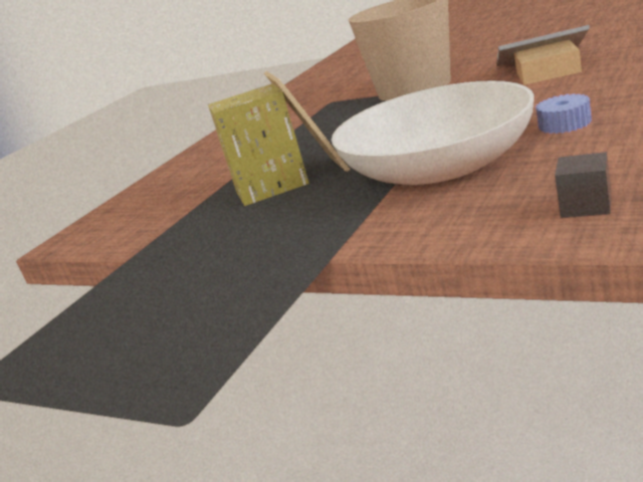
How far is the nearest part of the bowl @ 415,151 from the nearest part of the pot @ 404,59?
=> 14 cm
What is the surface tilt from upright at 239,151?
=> 0°
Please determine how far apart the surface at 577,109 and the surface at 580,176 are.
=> 17 cm
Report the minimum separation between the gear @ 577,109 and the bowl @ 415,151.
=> 2 cm
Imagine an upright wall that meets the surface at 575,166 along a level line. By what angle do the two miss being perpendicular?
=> 0°
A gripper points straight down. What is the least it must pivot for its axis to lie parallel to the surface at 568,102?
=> 86°
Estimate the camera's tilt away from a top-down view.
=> 66°
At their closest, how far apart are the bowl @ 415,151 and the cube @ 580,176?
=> 6 cm
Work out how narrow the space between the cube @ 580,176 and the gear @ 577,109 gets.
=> 14 cm
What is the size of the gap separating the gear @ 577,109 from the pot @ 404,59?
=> 20 cm
